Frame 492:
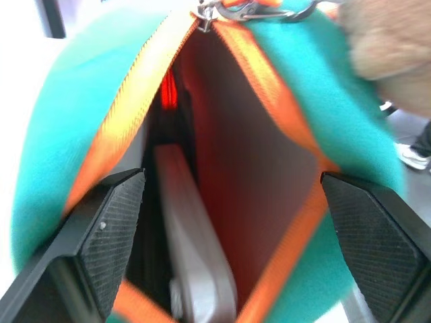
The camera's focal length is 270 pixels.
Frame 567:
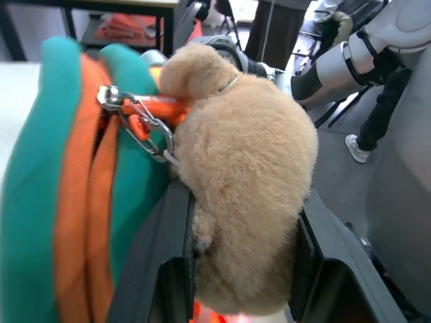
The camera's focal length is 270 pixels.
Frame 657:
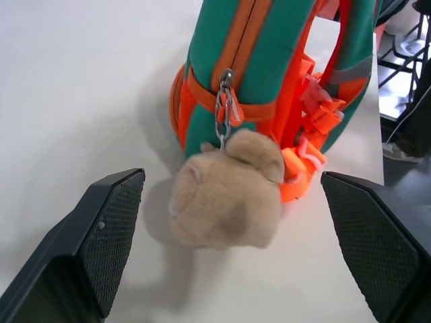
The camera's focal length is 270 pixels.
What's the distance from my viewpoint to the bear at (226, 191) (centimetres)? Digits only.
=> 13.6
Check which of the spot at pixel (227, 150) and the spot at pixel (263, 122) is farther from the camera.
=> spot at pixel (263, 122)
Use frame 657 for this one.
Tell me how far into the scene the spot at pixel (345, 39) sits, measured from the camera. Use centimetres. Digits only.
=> 17.3
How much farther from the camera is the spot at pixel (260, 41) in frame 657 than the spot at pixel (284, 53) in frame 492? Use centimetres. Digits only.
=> 4.4
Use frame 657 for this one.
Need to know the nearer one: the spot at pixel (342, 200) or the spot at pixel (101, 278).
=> spot at pixel (101, 278)
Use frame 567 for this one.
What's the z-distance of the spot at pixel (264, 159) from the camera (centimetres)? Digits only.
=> 7.2
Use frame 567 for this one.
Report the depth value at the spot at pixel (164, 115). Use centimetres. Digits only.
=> 9.7
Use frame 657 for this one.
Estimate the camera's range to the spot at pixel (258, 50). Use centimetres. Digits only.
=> 14.2
